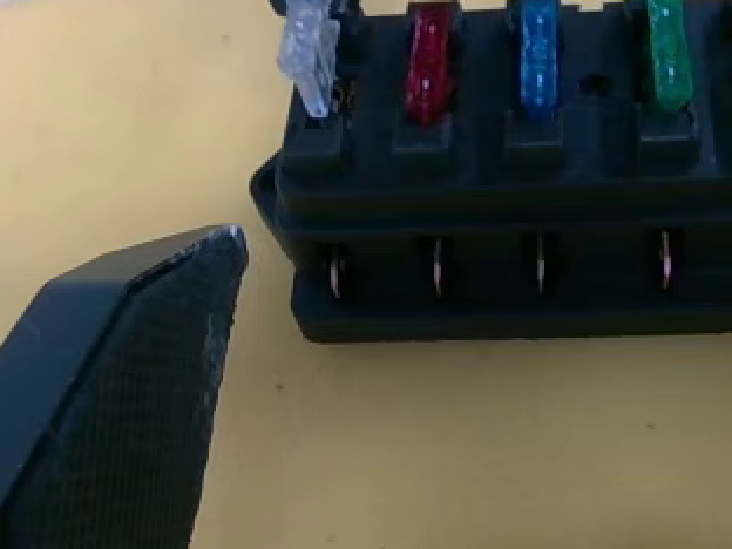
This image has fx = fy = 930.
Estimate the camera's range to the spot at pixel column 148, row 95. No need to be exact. 7 inches
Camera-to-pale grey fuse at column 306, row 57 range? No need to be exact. 5 inches
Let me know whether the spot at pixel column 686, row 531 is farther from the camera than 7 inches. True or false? false
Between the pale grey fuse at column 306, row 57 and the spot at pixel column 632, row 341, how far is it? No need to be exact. 3 inches
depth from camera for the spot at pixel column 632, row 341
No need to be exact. 6 inches
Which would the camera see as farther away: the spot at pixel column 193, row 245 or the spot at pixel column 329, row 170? the spot at pixel column 329, row 170
